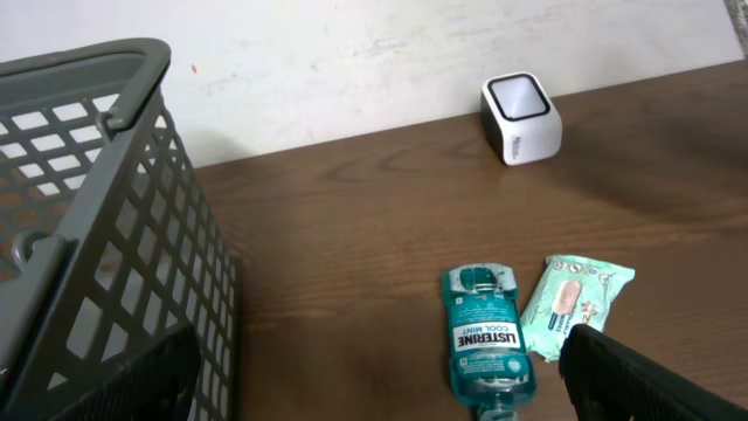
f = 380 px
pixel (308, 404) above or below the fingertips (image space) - Below.
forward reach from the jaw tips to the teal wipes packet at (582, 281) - 23.4 cm.
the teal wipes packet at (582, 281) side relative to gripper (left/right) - Right.
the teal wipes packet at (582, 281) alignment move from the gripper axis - 20.3 cm right; 15.4 cm down.
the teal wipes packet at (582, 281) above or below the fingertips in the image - Above.
